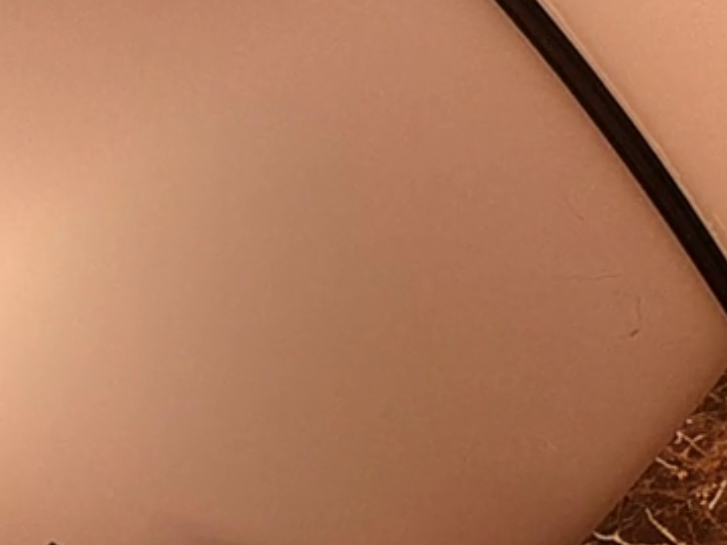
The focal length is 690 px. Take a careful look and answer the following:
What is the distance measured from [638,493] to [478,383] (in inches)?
9.14

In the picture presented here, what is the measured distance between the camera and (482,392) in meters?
0.765

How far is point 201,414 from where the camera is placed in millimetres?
681

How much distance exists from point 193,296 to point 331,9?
353 millimetres

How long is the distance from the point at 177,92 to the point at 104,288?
0.217 metres

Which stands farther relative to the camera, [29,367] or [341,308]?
[341,308]

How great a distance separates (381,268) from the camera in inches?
29.25

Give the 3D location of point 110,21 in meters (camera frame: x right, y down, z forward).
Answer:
(-0.270, -0.272, 0.682)

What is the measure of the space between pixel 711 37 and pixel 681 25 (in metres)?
0.037

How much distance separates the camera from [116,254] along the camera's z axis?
2.198 feet

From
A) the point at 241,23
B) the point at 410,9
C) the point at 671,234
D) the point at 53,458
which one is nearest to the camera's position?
the point at 53,458

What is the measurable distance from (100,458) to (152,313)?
0.520 feet

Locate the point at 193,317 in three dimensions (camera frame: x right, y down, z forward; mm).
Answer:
(-172, 44, 687)

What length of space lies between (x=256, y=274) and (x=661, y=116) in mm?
505

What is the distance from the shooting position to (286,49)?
73.0 centimetres

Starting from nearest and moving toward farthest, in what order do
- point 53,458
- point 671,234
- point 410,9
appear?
point 53,458 < point 410,9 < point 671,234

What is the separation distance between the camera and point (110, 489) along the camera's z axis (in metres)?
0.652

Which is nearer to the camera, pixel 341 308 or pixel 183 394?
pixel 183 394

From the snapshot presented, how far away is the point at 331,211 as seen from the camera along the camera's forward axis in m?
0.732

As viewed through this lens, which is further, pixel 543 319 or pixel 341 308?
pixel 543 319

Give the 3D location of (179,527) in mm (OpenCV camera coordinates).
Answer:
(-192, 261, 666)

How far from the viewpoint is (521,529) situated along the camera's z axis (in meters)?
0.765

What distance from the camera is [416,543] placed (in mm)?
730
